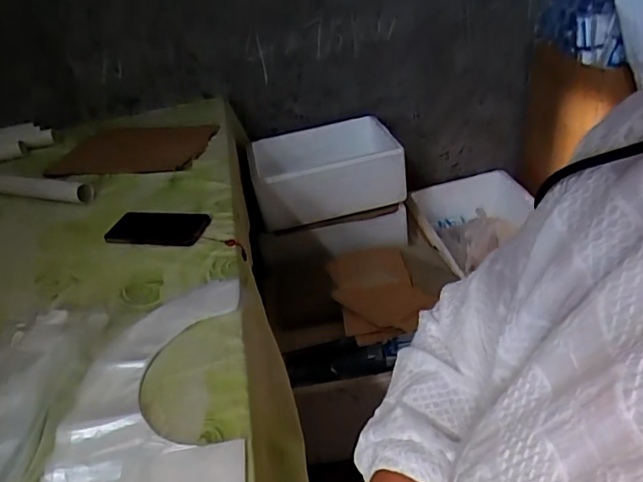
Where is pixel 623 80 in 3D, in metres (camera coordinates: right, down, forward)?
(0.755, -0.400, 1.234)

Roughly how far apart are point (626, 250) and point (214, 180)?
825 mm

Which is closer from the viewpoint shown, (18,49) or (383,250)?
(18,49)

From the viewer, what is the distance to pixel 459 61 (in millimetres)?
1521

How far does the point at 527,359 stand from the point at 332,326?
0.84 meters

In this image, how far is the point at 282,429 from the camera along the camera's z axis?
642 millimetres

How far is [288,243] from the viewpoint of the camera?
1.32 metres

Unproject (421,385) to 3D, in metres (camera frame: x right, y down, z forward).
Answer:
(0.075, 0.108, 0.369)

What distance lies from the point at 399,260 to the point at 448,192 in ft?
2.05

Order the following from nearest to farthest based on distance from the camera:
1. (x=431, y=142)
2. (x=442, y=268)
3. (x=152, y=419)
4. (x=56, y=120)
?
(x=152, y=419), (x=442, y=268), (x=56, y=120), (x=431, y=142)

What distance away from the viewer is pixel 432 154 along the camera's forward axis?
168.3cm

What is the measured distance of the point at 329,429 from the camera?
1089 mm

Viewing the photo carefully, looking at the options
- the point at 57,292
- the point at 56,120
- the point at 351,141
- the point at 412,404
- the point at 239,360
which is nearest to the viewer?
the point at 412,404

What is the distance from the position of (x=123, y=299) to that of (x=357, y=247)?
0.81m

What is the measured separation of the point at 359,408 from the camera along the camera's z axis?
1066 mm

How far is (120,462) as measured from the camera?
0.48 meters

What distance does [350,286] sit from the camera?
3.671 feet

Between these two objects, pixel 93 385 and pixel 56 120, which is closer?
pixel 93 385

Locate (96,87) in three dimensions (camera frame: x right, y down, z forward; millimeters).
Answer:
(-530, -361, 1160)

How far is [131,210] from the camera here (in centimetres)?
89.2

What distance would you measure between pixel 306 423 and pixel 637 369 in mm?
945

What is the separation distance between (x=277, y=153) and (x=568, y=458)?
121.8cm
